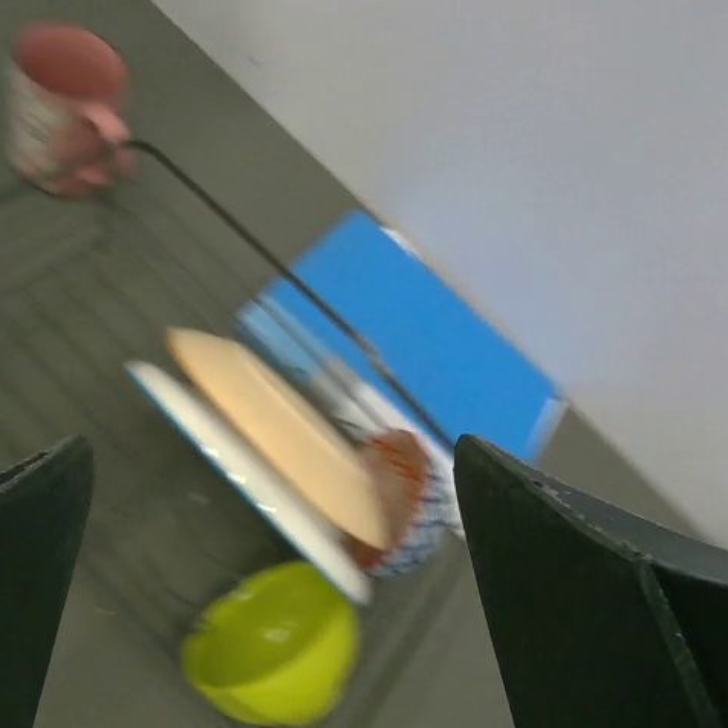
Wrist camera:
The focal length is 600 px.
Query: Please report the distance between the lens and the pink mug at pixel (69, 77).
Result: ~50.7 centimetres.
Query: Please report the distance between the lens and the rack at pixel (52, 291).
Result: ~50.7 centimetres.
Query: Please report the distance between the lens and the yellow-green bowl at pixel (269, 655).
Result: ~36.5 centimetres.
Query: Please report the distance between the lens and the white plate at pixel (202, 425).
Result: ~30.4 centimetres.
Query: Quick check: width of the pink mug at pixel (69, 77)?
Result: ~8.9 centimetres.
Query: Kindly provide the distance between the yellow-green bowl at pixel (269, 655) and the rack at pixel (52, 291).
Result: ~33.7 centimetres.
